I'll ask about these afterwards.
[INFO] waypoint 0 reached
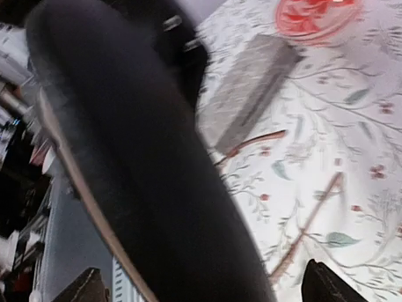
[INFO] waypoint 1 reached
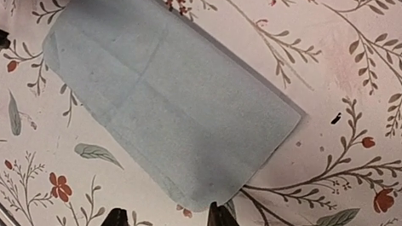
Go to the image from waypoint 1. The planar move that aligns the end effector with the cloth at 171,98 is 0.3cm to the right and 1.6cm up.
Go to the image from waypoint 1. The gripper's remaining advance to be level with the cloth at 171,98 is 5.8cm.
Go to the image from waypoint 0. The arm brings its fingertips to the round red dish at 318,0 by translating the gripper 14.9cm to the right, 9.2cm up and 31.0cm forward.
